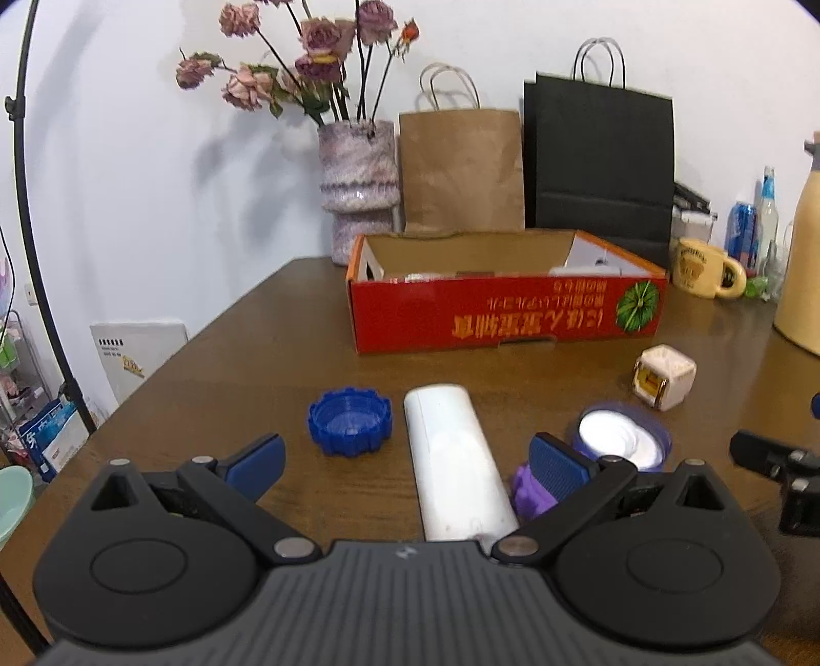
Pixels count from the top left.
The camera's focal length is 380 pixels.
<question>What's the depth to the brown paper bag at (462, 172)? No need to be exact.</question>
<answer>23 inches.</answer>
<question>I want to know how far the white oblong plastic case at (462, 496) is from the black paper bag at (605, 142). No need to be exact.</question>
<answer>23 inches.</answer>
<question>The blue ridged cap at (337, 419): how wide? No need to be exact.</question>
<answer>2 inches.</answer>
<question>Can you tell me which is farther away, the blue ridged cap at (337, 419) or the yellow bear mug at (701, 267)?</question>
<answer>The yellow bear mug.</answer>
